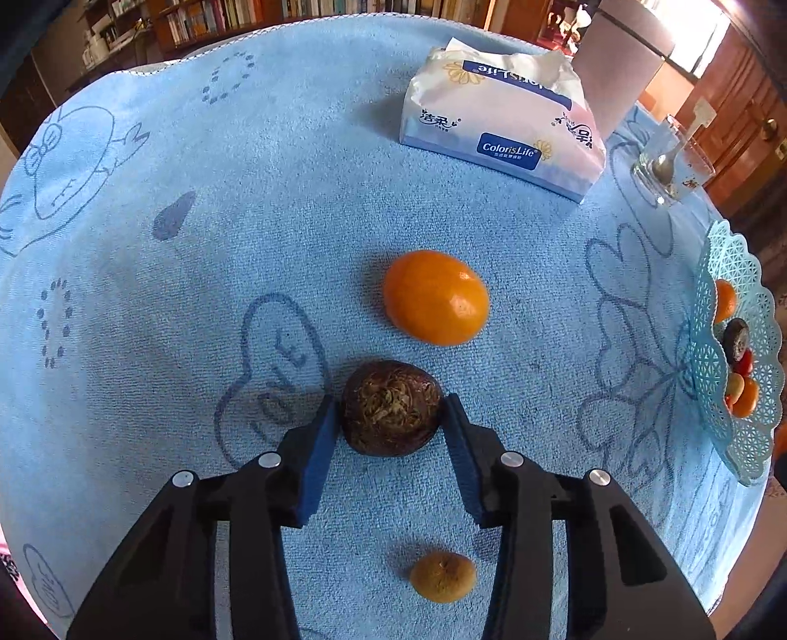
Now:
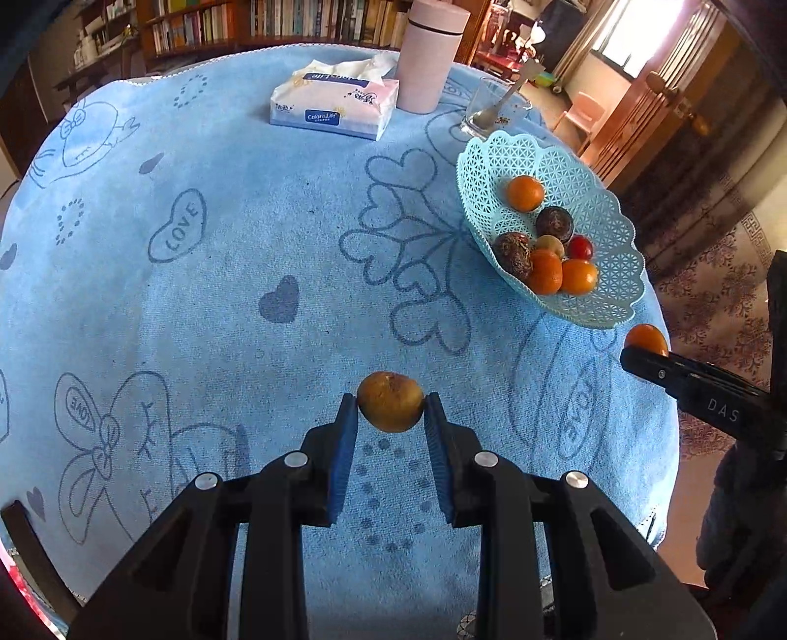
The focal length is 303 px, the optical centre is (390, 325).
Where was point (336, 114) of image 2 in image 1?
[535, 153]
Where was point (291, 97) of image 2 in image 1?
[450, 101]
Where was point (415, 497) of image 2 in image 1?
out of view
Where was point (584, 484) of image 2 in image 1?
on the gripper
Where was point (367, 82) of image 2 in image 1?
[569, 102]
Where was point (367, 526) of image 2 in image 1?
out of view
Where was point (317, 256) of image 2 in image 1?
[551, 453]
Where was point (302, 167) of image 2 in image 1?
[499, 258]
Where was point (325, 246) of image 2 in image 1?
[561, 433]
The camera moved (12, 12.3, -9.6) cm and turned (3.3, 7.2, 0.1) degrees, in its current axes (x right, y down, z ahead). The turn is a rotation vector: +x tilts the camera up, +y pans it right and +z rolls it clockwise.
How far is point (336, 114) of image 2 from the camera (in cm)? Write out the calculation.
Same point in image 1: (535, 153)
Lens distortion: too large to triangulate
Depth ≈ 25.1 cm
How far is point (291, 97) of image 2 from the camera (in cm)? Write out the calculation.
Same point in image 1: (450, 101)
Lens distortion: too large to triangulate
Depth ≈ 23.7 cm
